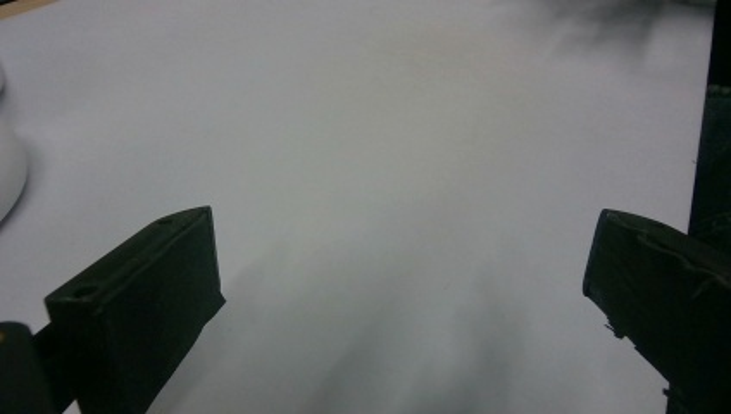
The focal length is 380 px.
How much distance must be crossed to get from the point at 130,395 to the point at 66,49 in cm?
33.3

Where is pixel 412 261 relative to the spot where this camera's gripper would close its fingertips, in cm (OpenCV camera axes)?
(1.1, 1.6, 5.2)

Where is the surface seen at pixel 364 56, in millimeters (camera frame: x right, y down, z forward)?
(-1, -114, 281)

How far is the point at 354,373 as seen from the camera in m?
0.14

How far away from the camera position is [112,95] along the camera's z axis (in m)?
0.25

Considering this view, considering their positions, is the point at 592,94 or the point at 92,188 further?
the point at 592,94

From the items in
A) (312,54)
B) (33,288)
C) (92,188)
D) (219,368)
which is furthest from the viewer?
(312,54)

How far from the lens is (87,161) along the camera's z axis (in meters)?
0.21

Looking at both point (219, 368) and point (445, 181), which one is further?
point (445, 181)

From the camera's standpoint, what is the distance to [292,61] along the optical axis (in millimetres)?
276

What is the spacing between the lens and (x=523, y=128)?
0.23 meters

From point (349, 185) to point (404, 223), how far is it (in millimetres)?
37

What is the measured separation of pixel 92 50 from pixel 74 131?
0.10 meters

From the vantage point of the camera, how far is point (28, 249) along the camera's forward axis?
0.553 feet

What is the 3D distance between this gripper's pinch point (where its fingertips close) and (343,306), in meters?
0.05

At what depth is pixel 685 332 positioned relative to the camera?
64 mm

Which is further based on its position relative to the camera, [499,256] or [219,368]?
[499,256]

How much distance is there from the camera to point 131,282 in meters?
0.06

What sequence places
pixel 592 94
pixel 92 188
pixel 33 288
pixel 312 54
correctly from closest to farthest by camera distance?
1. pixel 33 288
2. pixel 92 188
3. pixel 592 94
4. pixel 312 54

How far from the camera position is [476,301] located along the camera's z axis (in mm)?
154

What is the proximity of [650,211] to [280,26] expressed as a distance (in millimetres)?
292

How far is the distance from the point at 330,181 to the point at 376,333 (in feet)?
0.28

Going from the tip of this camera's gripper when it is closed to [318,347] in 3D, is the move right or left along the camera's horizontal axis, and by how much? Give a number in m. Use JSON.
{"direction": "left", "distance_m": 0.028}

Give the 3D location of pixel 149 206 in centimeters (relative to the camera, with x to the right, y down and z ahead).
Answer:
(-10.8, -0.1, 18.5)

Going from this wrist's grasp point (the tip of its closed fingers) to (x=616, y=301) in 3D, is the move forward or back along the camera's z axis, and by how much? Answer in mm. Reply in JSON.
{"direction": "back", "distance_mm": 34}

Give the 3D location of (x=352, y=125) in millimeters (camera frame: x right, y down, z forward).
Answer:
(-8, -50, 227)
